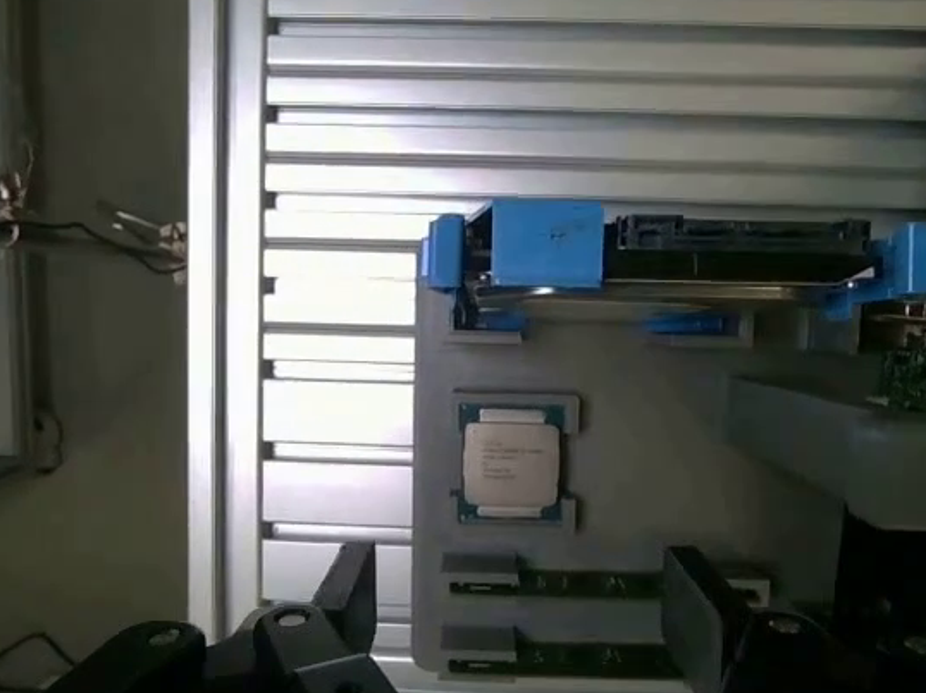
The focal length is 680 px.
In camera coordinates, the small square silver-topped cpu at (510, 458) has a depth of 30 cm.
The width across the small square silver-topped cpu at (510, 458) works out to 4 cm.
